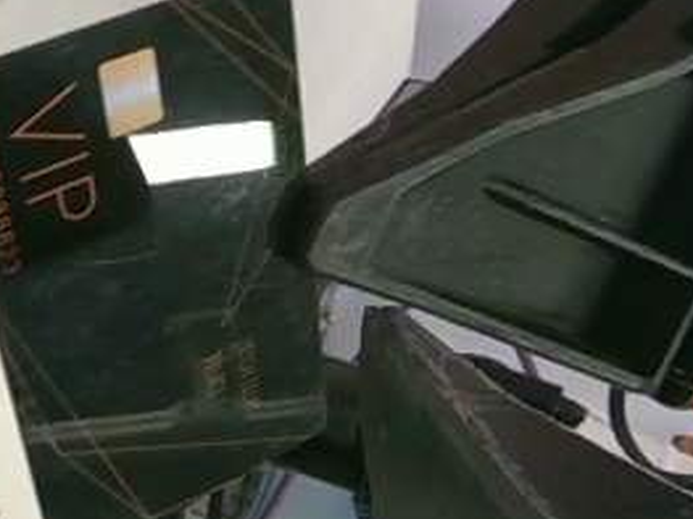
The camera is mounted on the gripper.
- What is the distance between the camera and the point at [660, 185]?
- 216 millimeters
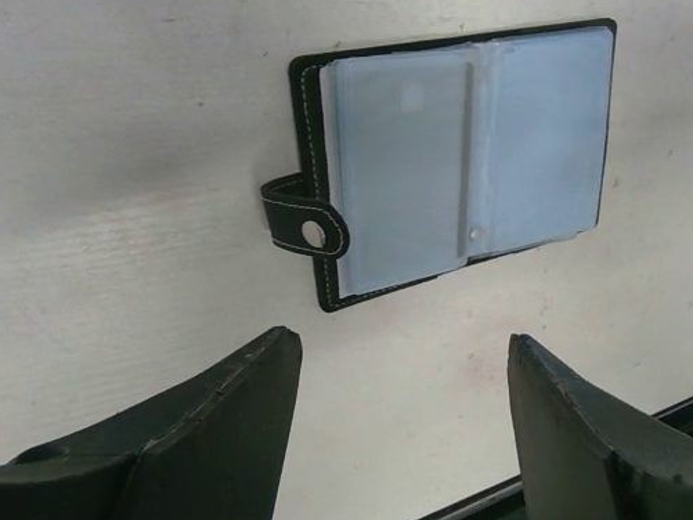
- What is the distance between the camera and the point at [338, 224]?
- 195 millimeters
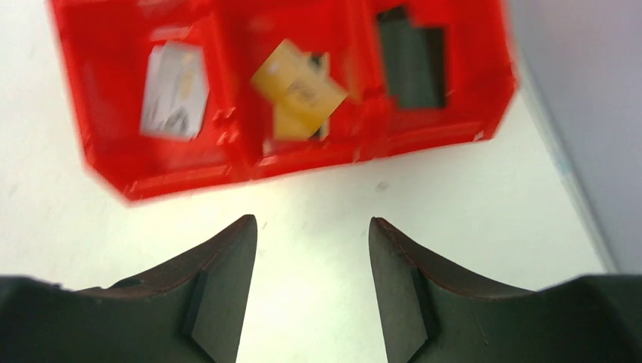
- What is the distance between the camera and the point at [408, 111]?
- 333 millimeters
